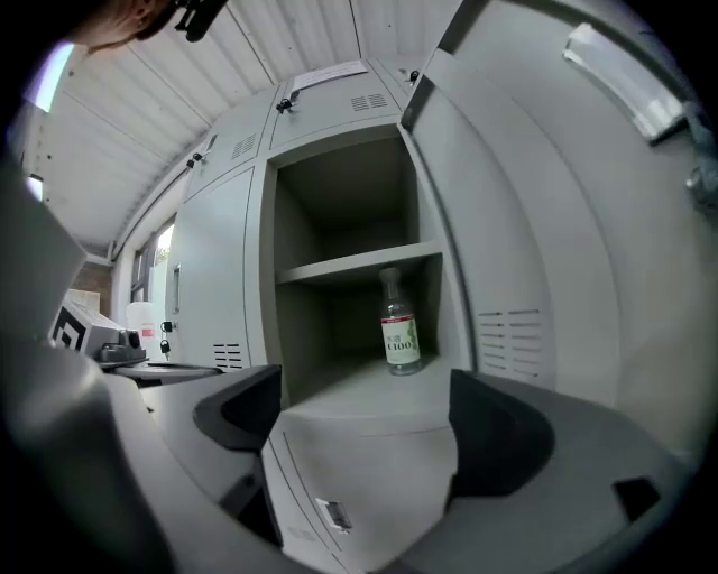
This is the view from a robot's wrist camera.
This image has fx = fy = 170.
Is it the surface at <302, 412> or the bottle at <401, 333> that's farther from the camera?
That would be the bottle at <401, 333>.
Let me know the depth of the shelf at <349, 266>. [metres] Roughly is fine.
I'd say 0.25 metres.
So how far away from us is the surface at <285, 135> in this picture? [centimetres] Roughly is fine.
That's 25 centimetres.
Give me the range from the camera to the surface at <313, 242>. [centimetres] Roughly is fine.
The surface at <313, 242> sits about 50 centimetres away.
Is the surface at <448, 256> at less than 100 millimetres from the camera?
Nope.
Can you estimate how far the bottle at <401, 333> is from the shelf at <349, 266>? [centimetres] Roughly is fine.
roughly 15 centimetres
